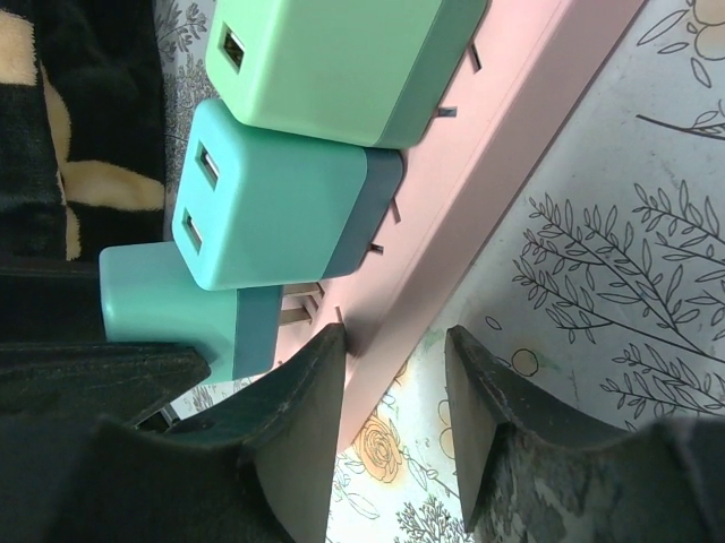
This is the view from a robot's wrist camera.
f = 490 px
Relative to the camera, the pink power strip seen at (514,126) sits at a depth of 10.7 cm.
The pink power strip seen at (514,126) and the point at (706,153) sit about 3.9 cm from each other.
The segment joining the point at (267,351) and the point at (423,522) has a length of 8.6 cm.
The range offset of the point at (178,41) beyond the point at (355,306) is 16.7 cm.
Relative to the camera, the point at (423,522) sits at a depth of 17.3 cm.
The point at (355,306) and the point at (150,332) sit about 5.6 cm from each other.
